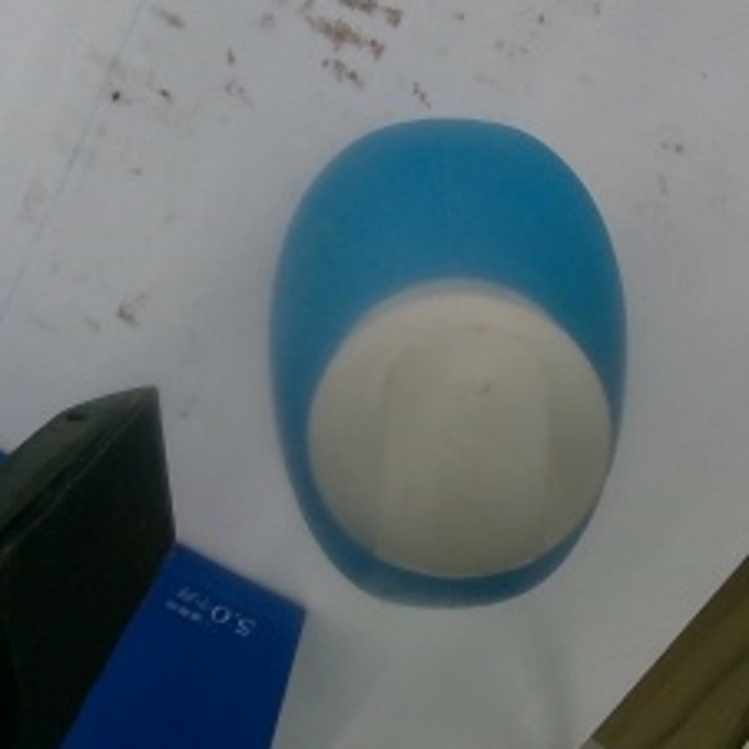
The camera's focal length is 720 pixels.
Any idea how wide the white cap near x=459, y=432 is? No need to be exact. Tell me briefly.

Around 3 centimetres across.

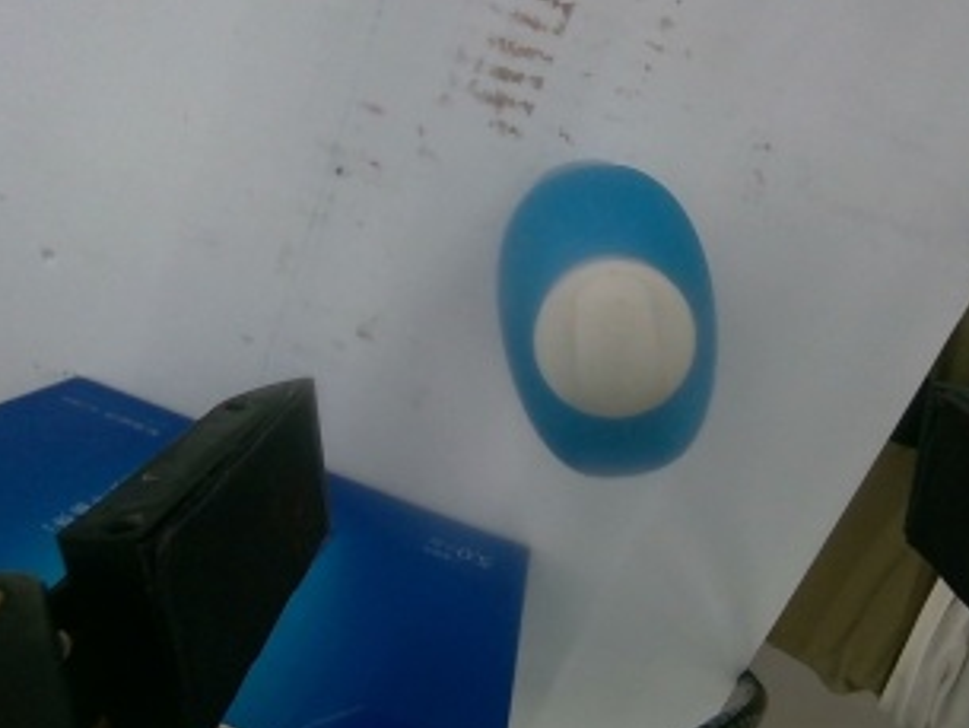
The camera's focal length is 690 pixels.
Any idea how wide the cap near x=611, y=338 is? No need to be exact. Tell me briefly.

Around 3 centimetres across.

